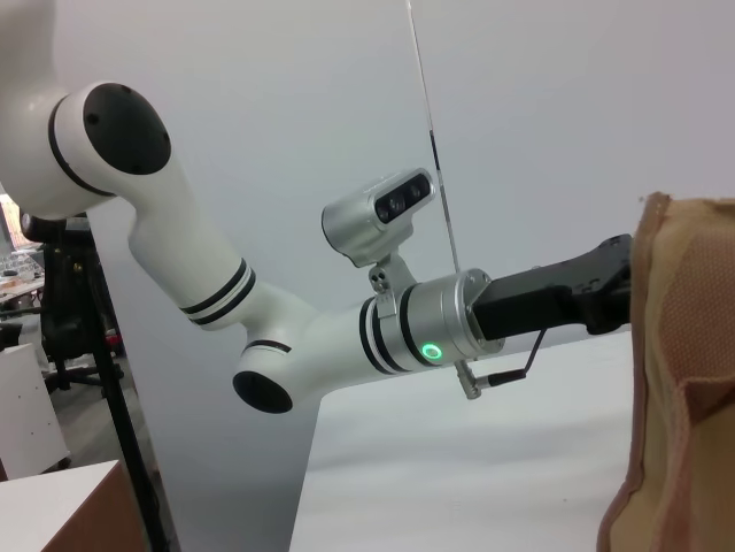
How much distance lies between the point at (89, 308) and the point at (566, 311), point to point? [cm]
About 138.2 cm
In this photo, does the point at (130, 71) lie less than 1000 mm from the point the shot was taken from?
Yes
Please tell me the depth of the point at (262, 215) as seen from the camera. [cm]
About 81.3 cm
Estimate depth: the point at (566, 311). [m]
About 0.438 m
